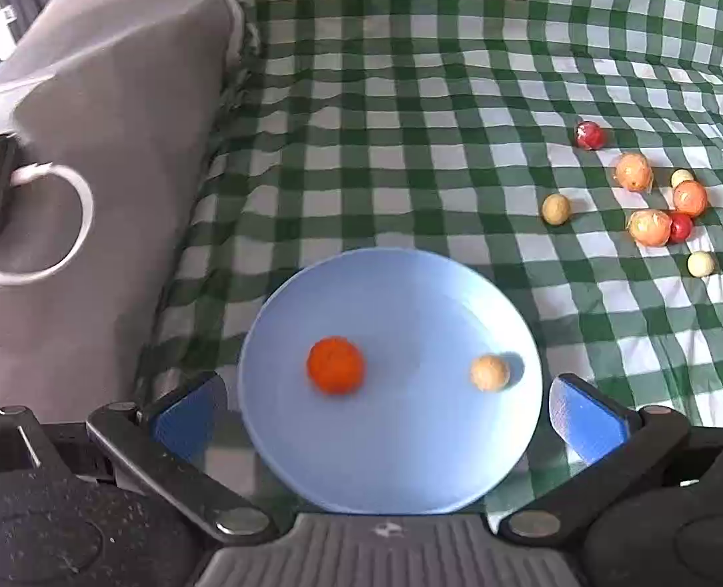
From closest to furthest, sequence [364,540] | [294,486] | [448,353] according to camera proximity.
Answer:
[364,540] < [294,486] < [448,353]

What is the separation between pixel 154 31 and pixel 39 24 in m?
0.120

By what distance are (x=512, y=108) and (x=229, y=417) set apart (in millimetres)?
428

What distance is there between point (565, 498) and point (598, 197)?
440 mm

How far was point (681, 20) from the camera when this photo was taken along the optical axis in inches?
20.56

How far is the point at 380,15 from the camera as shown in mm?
557

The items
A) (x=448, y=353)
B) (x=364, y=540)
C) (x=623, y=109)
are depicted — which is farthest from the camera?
(x=623, y=109)

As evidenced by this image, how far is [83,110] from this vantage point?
28.3cm

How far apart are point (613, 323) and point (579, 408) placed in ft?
0.929

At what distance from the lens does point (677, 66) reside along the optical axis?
56.1cm

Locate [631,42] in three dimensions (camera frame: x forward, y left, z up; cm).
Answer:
(55.5, -37.6, 34.8)

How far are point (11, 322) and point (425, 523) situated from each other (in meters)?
0.239

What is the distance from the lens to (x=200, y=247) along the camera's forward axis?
0.399 meters

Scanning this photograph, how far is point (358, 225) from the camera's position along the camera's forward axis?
417 millimetres

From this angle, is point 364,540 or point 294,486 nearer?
point 364,540

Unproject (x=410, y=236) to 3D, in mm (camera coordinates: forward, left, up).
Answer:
(412, -41, 48)

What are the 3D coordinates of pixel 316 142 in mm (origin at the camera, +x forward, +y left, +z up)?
(474, 46, 148)

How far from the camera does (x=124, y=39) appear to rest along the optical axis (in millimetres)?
318

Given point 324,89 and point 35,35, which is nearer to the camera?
point 35,35

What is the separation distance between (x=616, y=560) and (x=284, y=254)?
1.203 feet

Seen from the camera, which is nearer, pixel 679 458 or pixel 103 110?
pixel 679 458

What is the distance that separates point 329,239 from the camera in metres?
0.408

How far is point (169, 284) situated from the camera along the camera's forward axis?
1.223 ft
